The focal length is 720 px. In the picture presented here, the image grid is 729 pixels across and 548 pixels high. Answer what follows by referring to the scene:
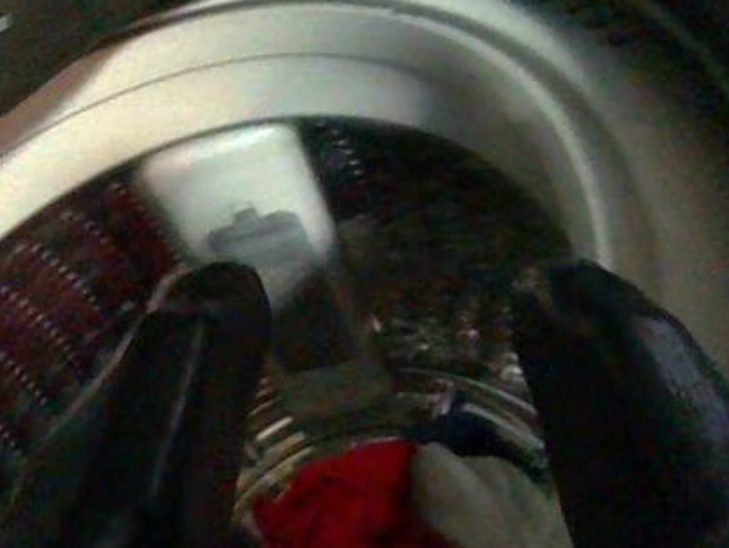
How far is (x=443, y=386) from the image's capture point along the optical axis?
68.4 centimetres

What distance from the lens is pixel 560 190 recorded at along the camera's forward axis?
0.31 metres

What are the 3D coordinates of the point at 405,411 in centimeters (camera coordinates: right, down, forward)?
(3.8, 13.0, 70.2)

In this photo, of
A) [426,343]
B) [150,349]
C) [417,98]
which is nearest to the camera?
[150,349]

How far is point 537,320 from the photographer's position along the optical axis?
3.61 inches

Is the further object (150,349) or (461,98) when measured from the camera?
(461,98)

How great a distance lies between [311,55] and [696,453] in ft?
1.04

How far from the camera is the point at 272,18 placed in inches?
13.19

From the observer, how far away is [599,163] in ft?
0.93

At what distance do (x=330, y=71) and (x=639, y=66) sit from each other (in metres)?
0.15

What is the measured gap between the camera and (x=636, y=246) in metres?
0.27

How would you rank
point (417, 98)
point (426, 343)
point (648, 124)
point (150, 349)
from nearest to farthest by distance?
point (150, 349), point (648, 124), point (417, 98), point (426, 343)

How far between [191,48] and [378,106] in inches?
3.86

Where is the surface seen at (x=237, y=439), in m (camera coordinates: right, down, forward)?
(-0.015, 0.019, 0.086)

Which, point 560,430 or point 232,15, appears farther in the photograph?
point 232,15

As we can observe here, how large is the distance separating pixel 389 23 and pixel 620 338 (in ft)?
0.91

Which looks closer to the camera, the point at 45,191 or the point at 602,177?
the point at 602,177

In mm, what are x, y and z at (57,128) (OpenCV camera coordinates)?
(-155, -73, 351)

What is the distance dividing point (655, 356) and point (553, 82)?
0.792ft

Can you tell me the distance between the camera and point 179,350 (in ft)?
0.24

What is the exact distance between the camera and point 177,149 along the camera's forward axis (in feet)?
1.30

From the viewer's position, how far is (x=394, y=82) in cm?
34.8

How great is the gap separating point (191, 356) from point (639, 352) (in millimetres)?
44
